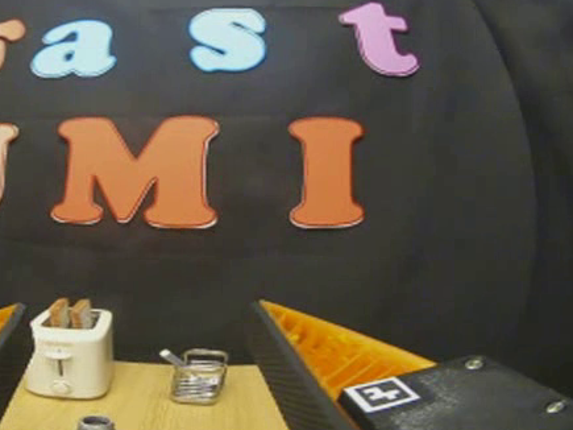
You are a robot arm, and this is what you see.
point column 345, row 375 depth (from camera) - 11 centimetres
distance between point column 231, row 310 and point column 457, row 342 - 57 centimetres
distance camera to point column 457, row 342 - 96 centimetres
